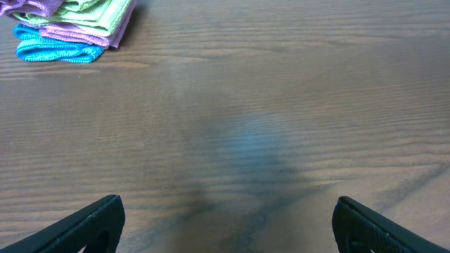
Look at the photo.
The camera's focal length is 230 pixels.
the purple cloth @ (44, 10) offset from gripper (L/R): 183 mm left
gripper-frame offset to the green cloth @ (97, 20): 146 mm left; 69 mm up; 212 mm forward
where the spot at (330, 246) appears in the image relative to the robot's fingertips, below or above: Below
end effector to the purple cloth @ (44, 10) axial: 185 mm
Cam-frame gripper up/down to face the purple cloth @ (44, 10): Up
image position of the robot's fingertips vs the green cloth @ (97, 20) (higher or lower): Lower
